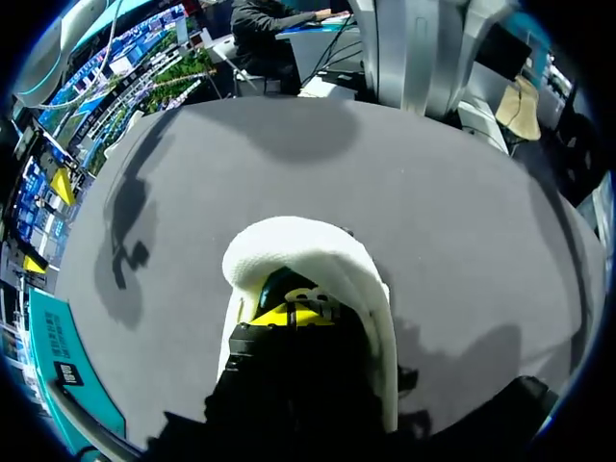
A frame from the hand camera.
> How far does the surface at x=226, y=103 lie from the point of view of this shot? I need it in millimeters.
318 mm
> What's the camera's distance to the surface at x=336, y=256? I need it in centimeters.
7.2 cm
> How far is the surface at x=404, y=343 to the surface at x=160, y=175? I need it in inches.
15.6 in
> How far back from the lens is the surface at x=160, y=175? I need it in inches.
10.8 in
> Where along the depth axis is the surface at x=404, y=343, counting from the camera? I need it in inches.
5.1 in
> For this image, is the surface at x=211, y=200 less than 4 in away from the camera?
nope
